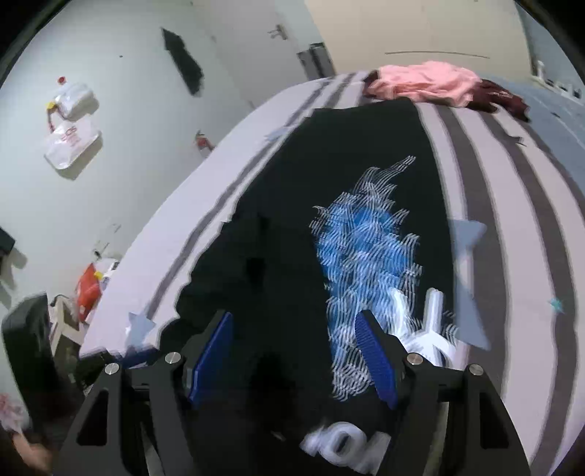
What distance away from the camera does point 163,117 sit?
148.2 cm

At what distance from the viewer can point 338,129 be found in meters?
0.382

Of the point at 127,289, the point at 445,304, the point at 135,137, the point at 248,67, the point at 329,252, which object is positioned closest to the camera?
the point at 445,304

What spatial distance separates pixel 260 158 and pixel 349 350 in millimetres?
425

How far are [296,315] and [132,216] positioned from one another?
1808mm

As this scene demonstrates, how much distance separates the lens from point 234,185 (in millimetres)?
427

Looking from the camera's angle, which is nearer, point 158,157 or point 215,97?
point 158,157

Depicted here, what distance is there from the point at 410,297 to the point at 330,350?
7.6cm

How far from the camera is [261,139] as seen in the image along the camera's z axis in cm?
54.6

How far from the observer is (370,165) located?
0.918 ft

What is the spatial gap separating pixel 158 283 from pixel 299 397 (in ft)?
0.996

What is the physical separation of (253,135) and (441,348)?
0.682 metres

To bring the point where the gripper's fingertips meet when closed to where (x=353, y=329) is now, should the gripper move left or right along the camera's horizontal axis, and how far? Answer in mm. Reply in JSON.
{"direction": "right", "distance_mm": 46}

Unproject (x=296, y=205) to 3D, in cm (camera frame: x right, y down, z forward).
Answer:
(0.5, -6.1, 28.3)

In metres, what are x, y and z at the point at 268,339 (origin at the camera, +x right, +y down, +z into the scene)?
(-0.021, 0.074, 0.184)

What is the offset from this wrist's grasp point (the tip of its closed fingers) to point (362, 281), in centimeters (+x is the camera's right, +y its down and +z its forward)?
(5.9, -1.3, 5.8)

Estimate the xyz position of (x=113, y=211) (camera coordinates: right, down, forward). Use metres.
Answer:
(-1.357, -0.321, 1.279)

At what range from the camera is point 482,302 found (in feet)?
0.437

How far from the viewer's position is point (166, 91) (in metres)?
1.421

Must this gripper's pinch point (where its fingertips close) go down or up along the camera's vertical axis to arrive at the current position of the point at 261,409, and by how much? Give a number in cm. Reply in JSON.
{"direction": "down", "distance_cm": 8.5}

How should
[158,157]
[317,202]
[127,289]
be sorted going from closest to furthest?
[317,202] → [127,289] → [158,157]

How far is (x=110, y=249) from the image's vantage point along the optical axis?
1.293 m

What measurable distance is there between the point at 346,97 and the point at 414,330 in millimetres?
663

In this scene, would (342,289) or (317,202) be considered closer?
(342,289)

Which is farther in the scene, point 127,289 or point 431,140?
point 127,289

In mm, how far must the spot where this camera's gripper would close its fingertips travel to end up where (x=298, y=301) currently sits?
69

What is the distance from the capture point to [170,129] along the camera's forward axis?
5.183 feet
